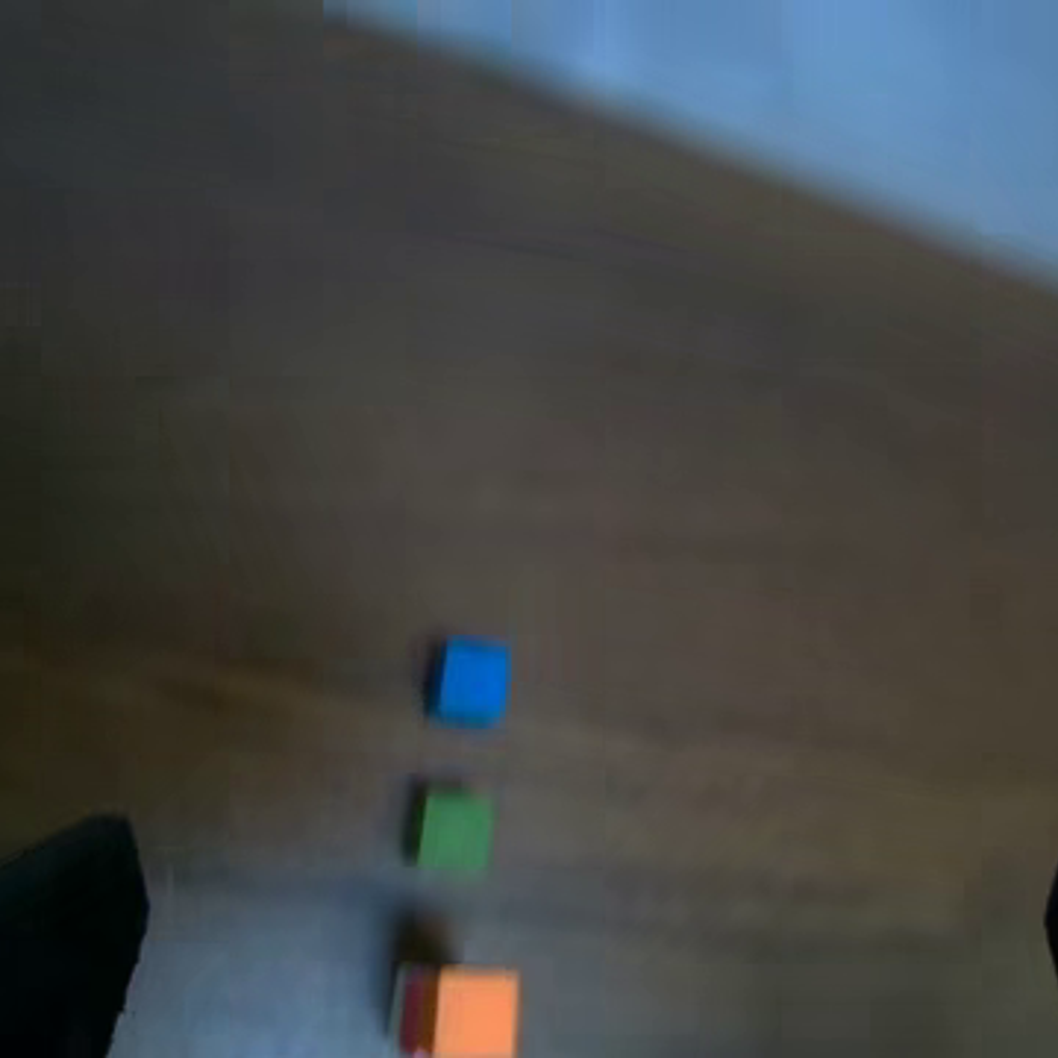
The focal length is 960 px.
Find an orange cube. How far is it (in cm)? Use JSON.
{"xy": [459, 1012], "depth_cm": 31.1}
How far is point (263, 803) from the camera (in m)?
0.371
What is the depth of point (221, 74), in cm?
48.5
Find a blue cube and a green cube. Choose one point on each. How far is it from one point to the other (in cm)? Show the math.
Blue cube: pixel (471, 683), depth ~ 40.0 cm
Green cube: pixel (448, 830), depth ~ 37.4 cm
Gap across the image ~ 5.4 cm
Depth gap = 40.0 - 37.4 = 2.6 cm
Distance = sqrt(gap across the image**2 + depth gap**2) = sqrt(5.4**2 + 2.6**2) = 6.0 cm
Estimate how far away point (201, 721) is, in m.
0.376
